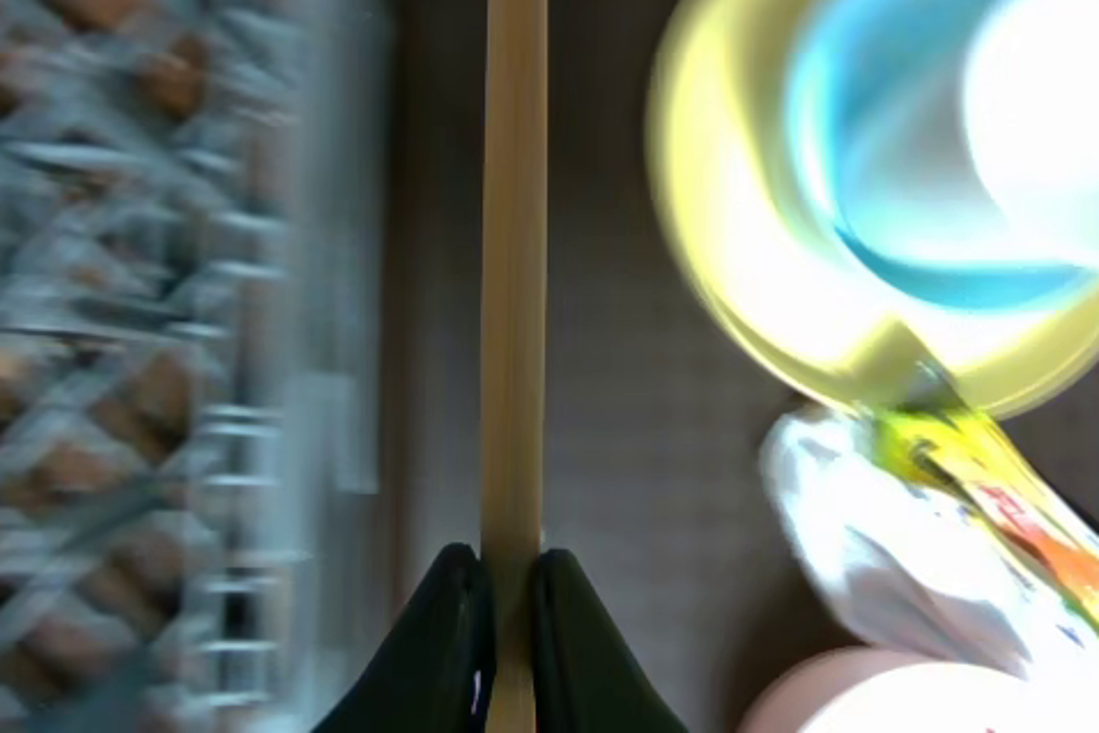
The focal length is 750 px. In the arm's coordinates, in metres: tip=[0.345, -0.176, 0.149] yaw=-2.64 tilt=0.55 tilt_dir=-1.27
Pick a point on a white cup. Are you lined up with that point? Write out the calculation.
White cup: pixel (1047, 155)
Going straight down, the gripper lands at: (501, 584)
Error right in the picture: about 0.144 m
Error up in the picture: about 0.083 m
Picture right, in the arm's axes = (cos(yaw), sin(yaw)) = (cos(-2.64), sin(-2.64)) = (-0.877, -0.481)
Picture up, in the arm's axes = (-sin(yaw), cos(yaw)) = (0.481, -0.877)
Move = error right * picture right + error up * picture up = 0.144 * (-0.877, -0.481) + 0.083 * (0.481, -0.877) = (-0.086, -0.142) m
Goal = tip + move = (0.345, -0.176) + (-0.086, -0.142) = (0.259, -0.318) m
Length of the move = sqrt((-0.086)^2 + (-0.142)^2) = 0.166 m
Lined up (within 0.02 m)? 0.166 >= 0.02, so no
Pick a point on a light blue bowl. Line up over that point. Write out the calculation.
Light blue bowl: pixel (895, 21)
Going straight down, the gripper lands at: (501, 584)
Error right in the picture: about 0.139 m
Error up in the picture: about 0.142 m
Picture right, in the arm's axes = (cos(yaw), sin(yaw)) = (cos(-2.64), sin(-2.64)) = (-0.877, -0.481)
Picture up, in the arm's axes = (-sin(yaw), cos(yaw)) = (0.481, -0.877)
Move = error right * picture right + error up * picture up = 0.139 * (-0.877, -0.481) + 0.142 * (0.481, -0.877) = (-0.054, -0.191) m
Goal = tip + move = (0.345, -0.176) + (-0.054, -0.191) = (0.291, -0.367) m
Length of the move = sqrt((-0.054)^2 + (-0.191)^2) = 0.198 m
Lined up already (within 0.02 m)? 0.198 >= 0.02, so no
